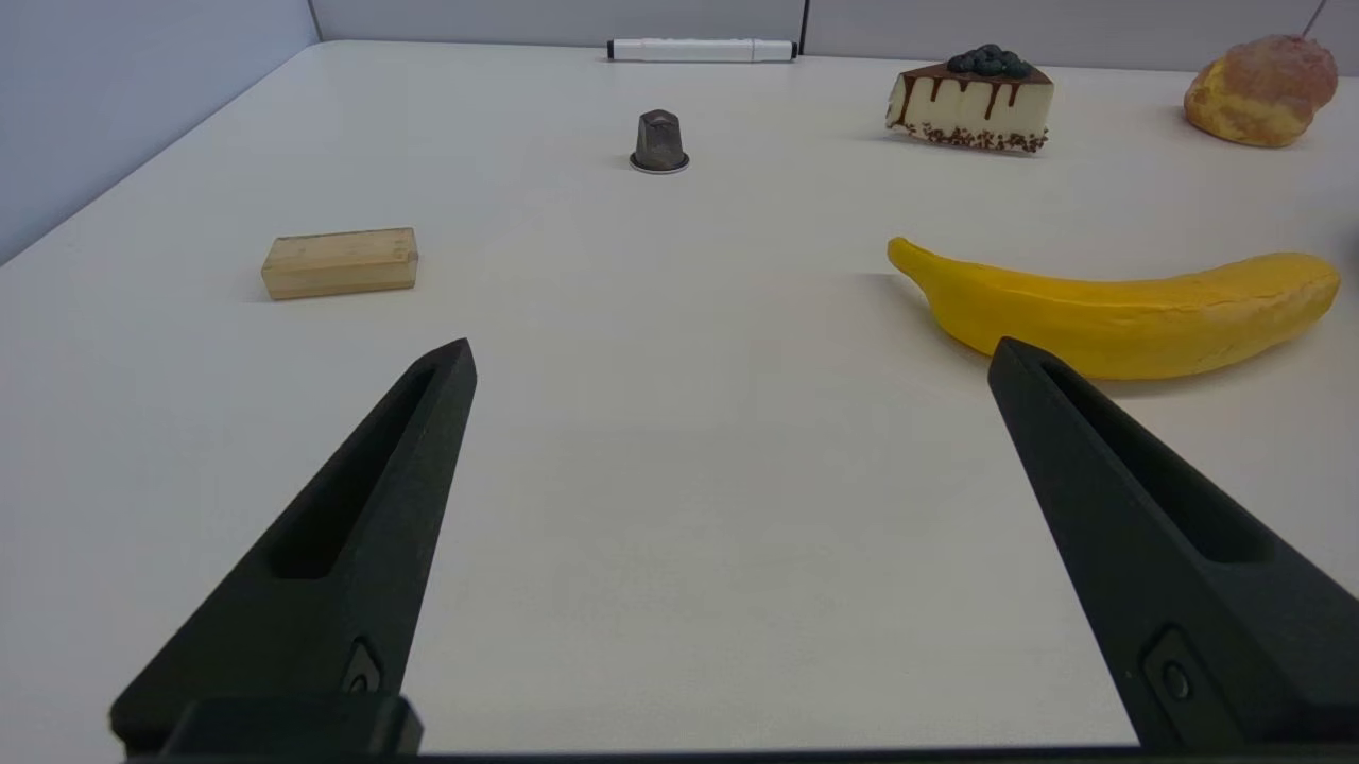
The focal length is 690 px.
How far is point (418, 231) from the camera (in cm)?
33.9
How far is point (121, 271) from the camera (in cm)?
30.7
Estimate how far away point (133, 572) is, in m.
0.193
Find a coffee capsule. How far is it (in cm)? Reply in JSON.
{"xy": [658, 141], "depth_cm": 39.0}
